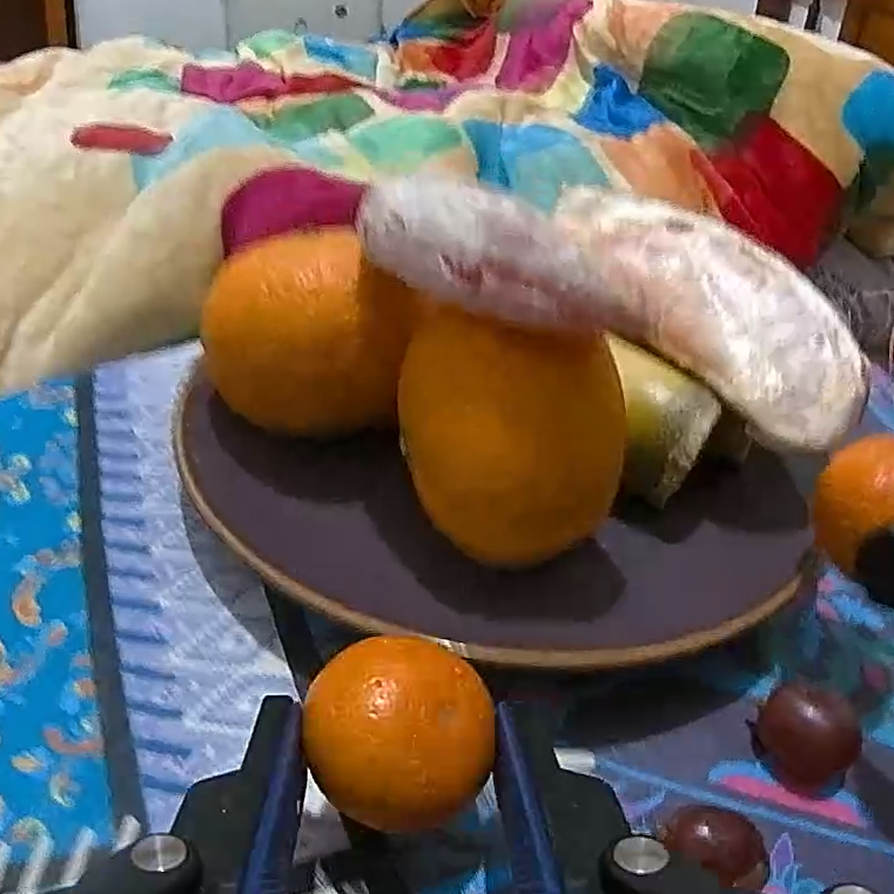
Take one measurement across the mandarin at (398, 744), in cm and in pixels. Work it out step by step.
Real size ≈ 3.2 cm
Edge pixels: (395, 831), (403, 637)
Size in pixels = √((403 − 395)² + (831 − 637)²) = 194 px
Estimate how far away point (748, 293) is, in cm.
17.7
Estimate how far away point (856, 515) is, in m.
0.131
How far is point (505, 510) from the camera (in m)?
0.145
